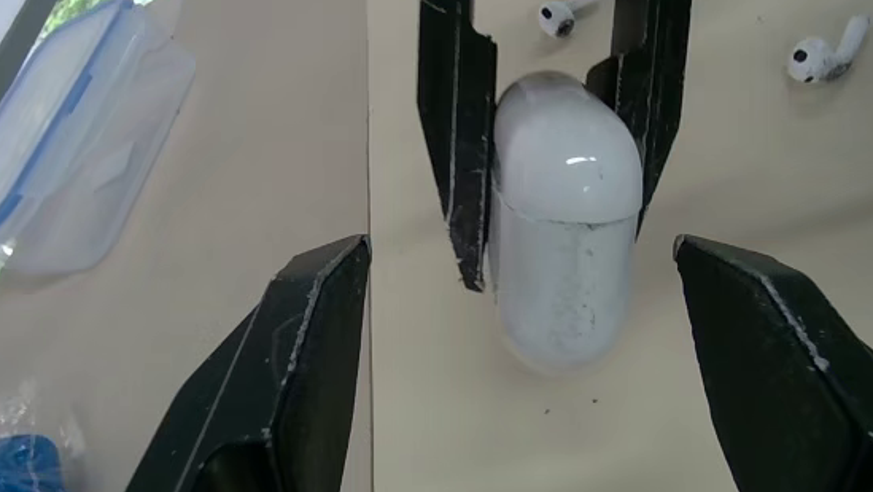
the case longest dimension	53 millimetres
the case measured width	25 millimetres
